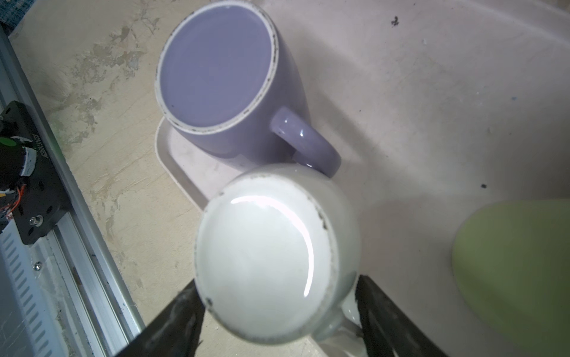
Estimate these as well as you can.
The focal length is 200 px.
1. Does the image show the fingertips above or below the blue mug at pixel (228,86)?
Below.
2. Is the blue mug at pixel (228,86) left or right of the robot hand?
Left.
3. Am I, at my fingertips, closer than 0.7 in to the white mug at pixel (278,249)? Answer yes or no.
No.
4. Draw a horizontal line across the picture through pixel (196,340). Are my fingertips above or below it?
Above.
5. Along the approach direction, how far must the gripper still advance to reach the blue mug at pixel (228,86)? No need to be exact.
2 in.
